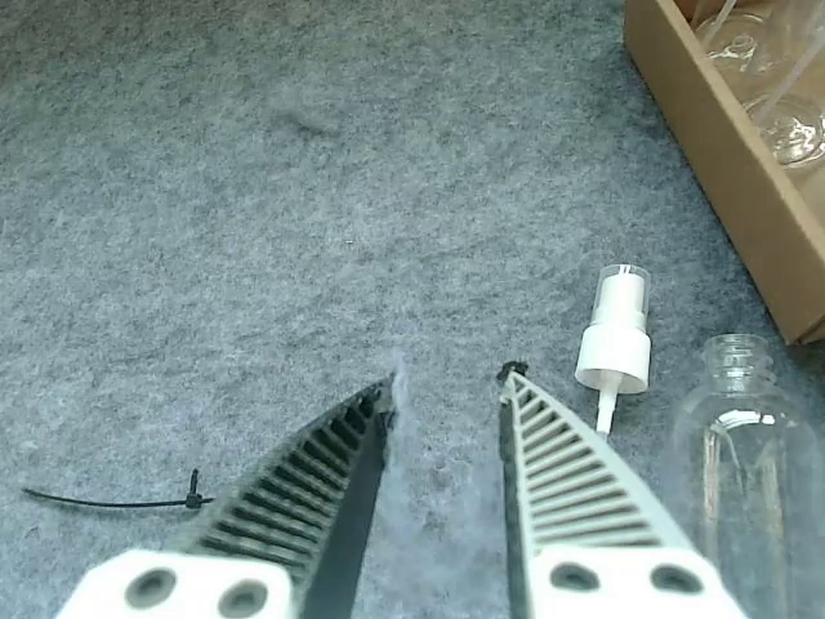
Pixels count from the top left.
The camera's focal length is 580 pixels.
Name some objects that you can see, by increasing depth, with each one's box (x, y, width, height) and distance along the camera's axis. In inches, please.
- brown cardboard box: [625, 0, 200, 343]; 7.3 in
- clear plastic bottle: [664, 334, 161, 285]; 7.3 in
- white spray pump: [575, 264, 76, 171]; 7.5 in
- black cable tie: [22, 469, 192, 40]; 8.4 in

